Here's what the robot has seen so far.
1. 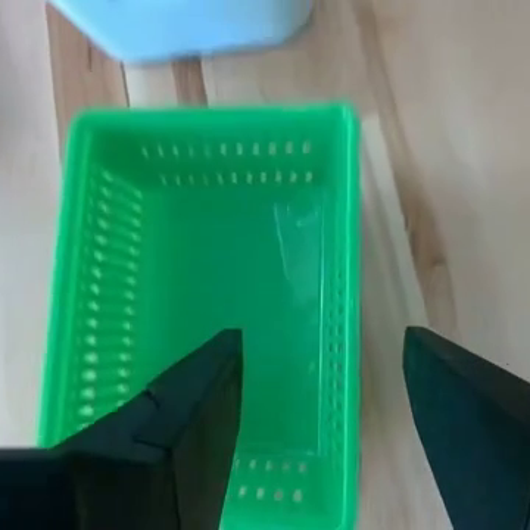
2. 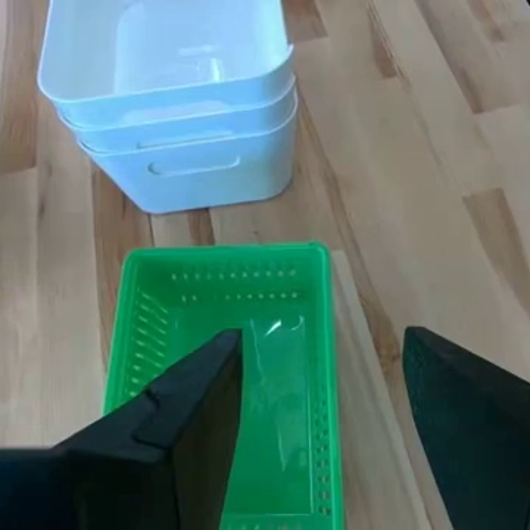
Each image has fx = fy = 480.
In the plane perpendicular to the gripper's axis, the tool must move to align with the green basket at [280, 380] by 1 centimeter left and 11 centimeters down.
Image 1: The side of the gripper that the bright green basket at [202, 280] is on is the left.
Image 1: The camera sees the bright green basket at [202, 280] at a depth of 24 centimeters.
